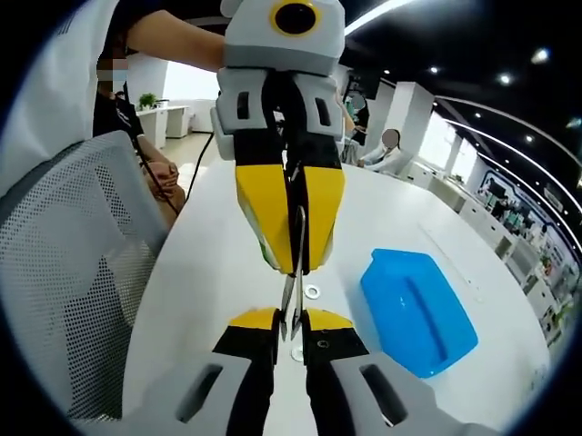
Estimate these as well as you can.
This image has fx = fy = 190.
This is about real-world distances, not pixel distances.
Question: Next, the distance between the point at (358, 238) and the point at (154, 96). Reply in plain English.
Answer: ~4005 mm

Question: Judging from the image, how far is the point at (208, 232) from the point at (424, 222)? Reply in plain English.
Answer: Straight line: 581 mm.

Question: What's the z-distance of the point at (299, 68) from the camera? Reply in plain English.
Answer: 98 mm from the camera.

